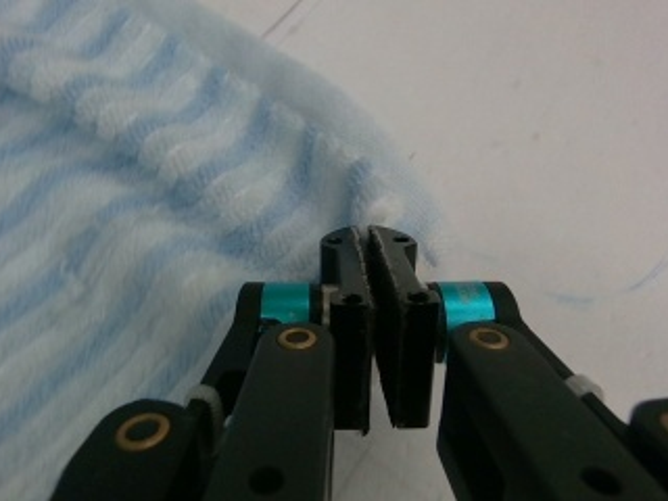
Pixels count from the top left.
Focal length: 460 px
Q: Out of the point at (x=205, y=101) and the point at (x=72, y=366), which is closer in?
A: The point at (x=72, y=366) is closer.
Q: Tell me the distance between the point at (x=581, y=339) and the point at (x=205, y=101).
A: Roughly 12.3 centimetres.
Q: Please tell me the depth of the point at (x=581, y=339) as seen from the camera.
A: Roughly 12.1 centimetres.
